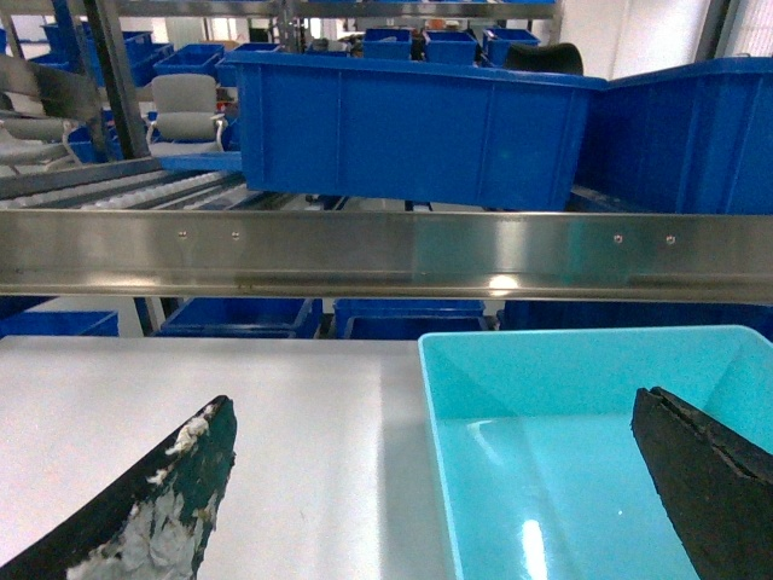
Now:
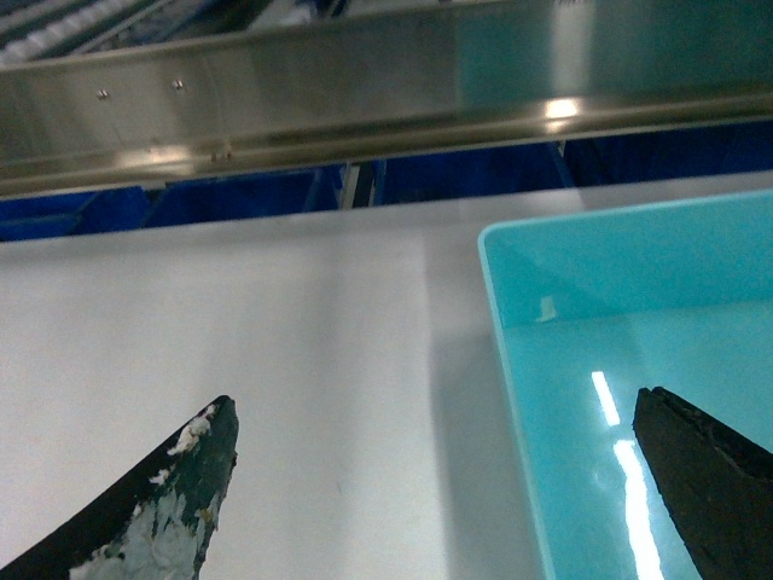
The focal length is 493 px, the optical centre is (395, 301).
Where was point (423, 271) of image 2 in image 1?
[380, 382]
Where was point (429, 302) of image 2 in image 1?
[382, 402]
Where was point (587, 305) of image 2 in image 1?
[493, 405]
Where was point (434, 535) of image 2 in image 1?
[372, 550]
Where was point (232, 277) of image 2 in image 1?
[232, 374]
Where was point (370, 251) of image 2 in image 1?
[341, 367]
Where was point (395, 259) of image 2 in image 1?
[360, 373]
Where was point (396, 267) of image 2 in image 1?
[360, 378]
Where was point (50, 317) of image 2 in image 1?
[74, 390]
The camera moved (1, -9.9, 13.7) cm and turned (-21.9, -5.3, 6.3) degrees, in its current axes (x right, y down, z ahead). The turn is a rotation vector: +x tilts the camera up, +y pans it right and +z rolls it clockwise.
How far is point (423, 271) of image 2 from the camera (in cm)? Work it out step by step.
Same point in image 1: (380, 382)
Lens distortion: small
With the camera's turn undone = (380, 382) rotated by (21.9, 5.3, -6.3) degrees = (425, 190)
Parallax in y = 190 - 271 = -81 px
Pixels from centre = 190 - 301 = -111 px
Depth = (focal length · move down - pixels from centre · move ahead) / parallax = (493 · (-9.9) - (-111) · 13.7) / (-81) = (-4880.7 - (-1520.7)) / (-81) = -3360 / (-81) = 41.5 cm
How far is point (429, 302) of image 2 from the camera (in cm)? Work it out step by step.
Same point in image 1: (382, 402)
Lens distortion: small
With the camera's turn undone = (382, 402) rotated by (21.9, 5.3, -6.3) degrees = (429, 210)
Parallax in y = 210 - 302 = -92 px
Pixels from centre = 210 - 301 = -91 px
Depth = (focal length · move down - pixels from centre · move ahead) / parallax = (493 · (-9.9) - (-91) · 13.7) / (-92) = (-4880.7 - (-1246.7)) / (-92) = -3634 / (-92) = 39.5 cm
